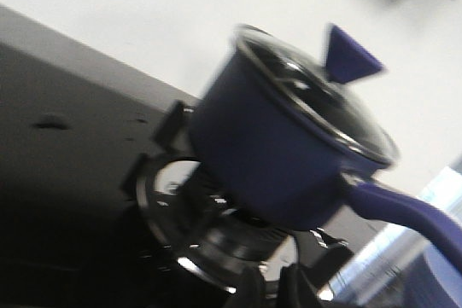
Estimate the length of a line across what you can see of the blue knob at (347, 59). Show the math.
Actual size ≈ 3.6 cm
Endpoints: (330, 80), (359, 45)
Apparent size = √((359 - 330)² + (80 - 45)²) = 45 px
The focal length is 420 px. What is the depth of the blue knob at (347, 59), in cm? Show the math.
Depth = focal length · actual size / apparent size = 420 · 3.6 / 45 = 33.6 cm
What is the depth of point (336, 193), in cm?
30.3
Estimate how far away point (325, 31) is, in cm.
60.6
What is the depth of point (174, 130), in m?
0.399
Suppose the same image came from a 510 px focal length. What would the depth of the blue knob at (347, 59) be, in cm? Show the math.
Depth = focal length · actual size / apparent size = 510 · 3.6 / 45 = 40.8 cm
